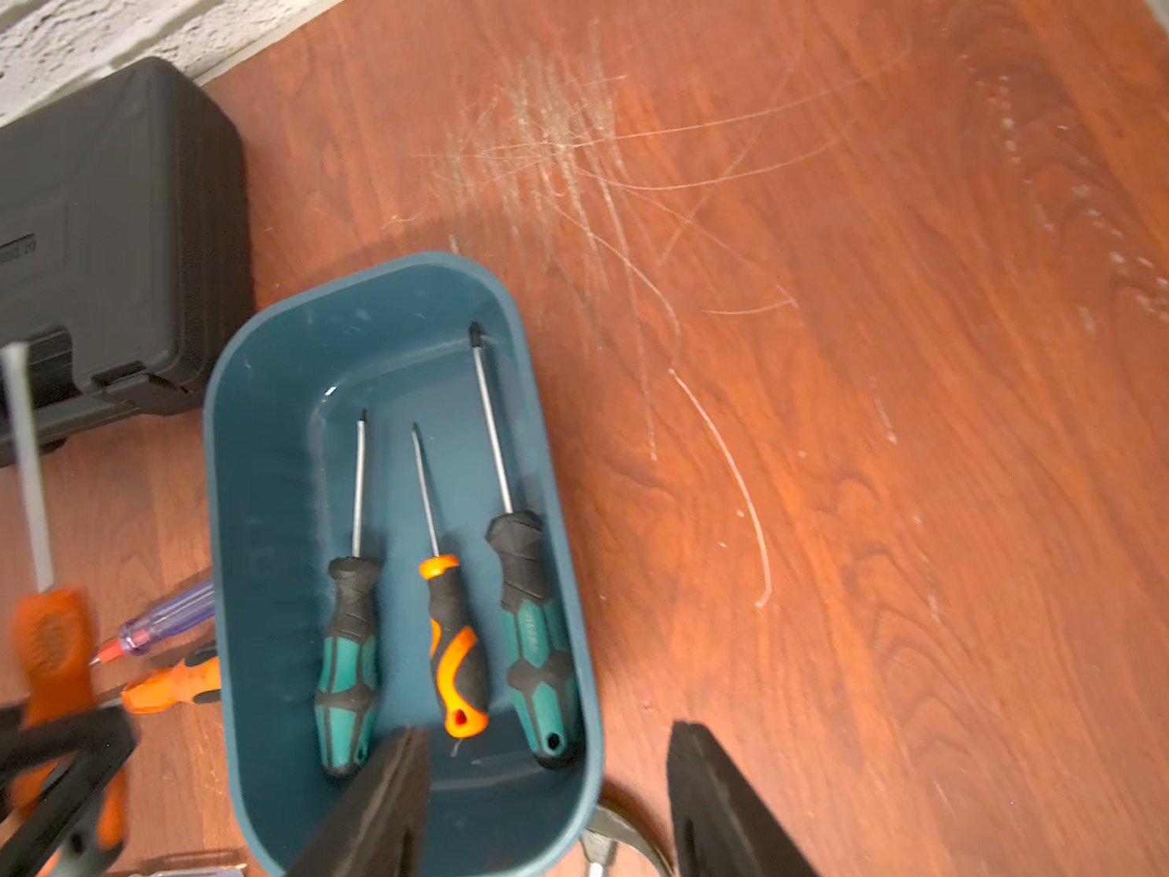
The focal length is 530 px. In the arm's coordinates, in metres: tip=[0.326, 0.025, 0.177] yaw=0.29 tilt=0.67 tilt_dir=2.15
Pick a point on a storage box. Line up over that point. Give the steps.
Storage box: at (216, 486)
Going straight down, the gripper lands at: (635, 638)
Offset right in the image ≈ -0.192 m
Offset up in the image ≈ 0.064 m
Image right, in the arm's axes = (cos(yaw), sin(yaw)) = (cos(0.29), sin(0.29)) = (0.958, 0.286)
Image up, in the arm's axes = (-sin(yaw), cos(yaw)) = (-0.286, 0.958)
Move = offset right · image right + offset up · image up = -0.192 · (0.958, 0.286) + 0.064 · (-0.286, 0.958) = (-0.202, 0.006) m
Goal = tip + move = (0.326, 0.025) + (-0.202, 0.006) = (0.124, 0.031) m
Distance to move = √((-0.202)² + 0.006²) = 0.202 m
Already lined up (within 0.02 m)? 0.202 ≥ 0.02, so no
